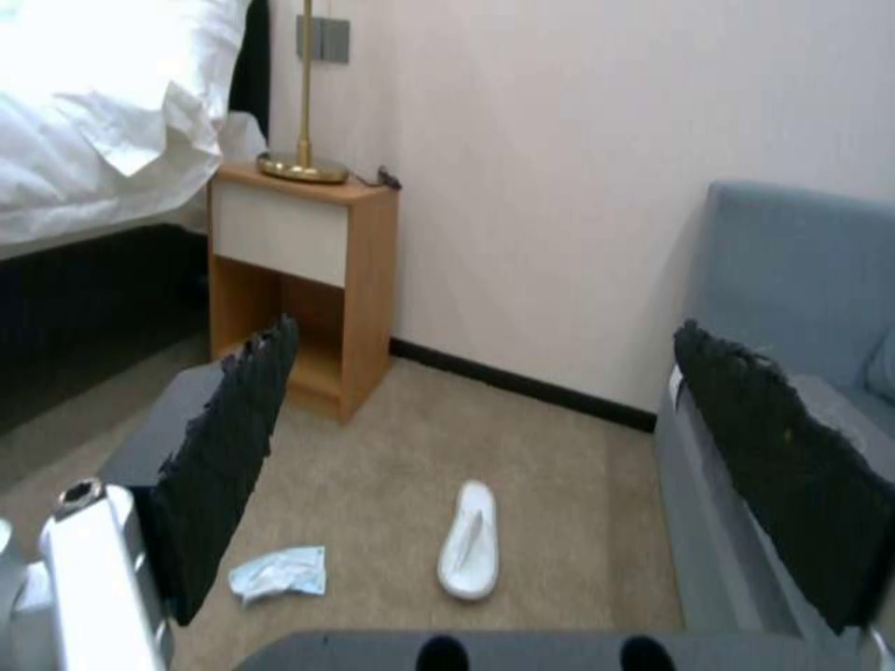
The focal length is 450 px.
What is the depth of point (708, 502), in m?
0.717
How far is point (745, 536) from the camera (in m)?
0.574
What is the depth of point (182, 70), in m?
1.165
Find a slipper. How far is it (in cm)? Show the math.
Location: (470, 557)
Edges: (446, 540), (497, 540)
Apparent size = 497 - 446 = 51 px
Actual size ≈ 10.4 cm
Distance = focal length * actual size / apparent size = 450 * 10.4 / 51 = 91.8 cm
